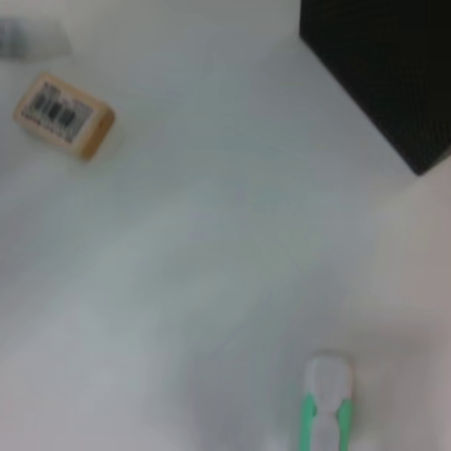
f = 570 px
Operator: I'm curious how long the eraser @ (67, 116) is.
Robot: approx. 0.034 m
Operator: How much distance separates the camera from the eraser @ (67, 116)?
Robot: approx. 0.213 m
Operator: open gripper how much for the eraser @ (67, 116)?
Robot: approx. 0.023 m
